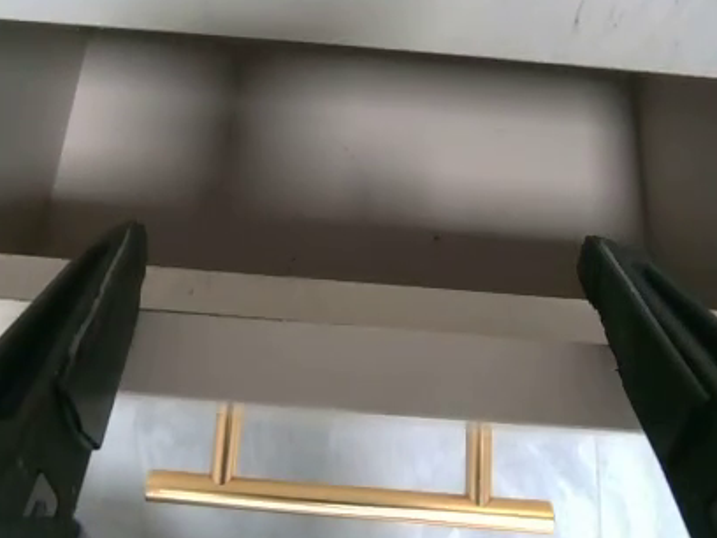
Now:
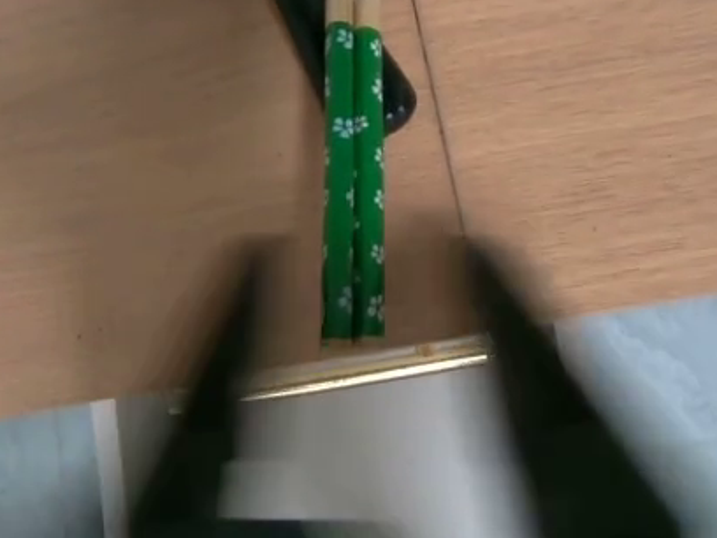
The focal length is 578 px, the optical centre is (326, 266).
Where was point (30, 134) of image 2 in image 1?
out of view
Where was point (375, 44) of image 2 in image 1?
out of view
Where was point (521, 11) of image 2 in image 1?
out of view
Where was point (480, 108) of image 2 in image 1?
out of view
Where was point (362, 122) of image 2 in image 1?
out of view
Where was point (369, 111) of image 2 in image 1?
out of view
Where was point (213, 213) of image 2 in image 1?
out of view
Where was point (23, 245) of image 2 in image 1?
out of view
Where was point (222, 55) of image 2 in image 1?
out of view
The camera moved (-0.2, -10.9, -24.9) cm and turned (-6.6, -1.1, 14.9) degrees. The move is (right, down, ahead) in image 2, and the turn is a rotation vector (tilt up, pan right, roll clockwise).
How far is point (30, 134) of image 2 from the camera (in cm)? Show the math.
In image 1: out of view, so can't triangulate
Depth by eye ≈ 15.9 cm
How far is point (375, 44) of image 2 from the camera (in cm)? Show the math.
In image 1: out of view, so can't triangulate
Depth by eye ≈ 13.2 cm
